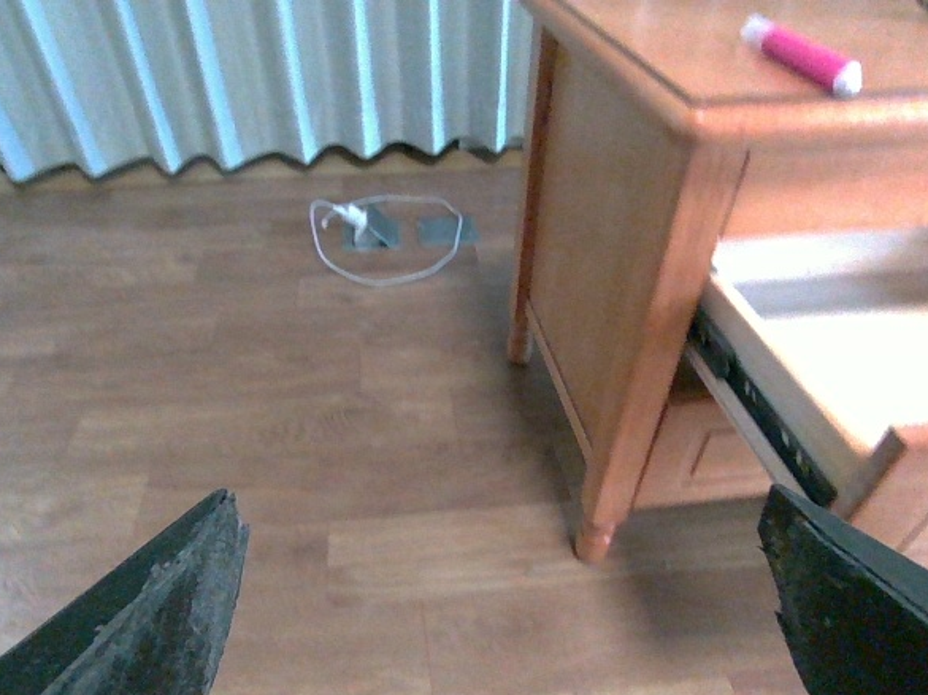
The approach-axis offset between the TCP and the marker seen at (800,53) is 14.4 inches.
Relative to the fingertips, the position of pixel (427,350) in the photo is higher.
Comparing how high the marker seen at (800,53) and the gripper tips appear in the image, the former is higher.
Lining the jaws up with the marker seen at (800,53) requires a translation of 8.7 inches right and 2.1 inches up.
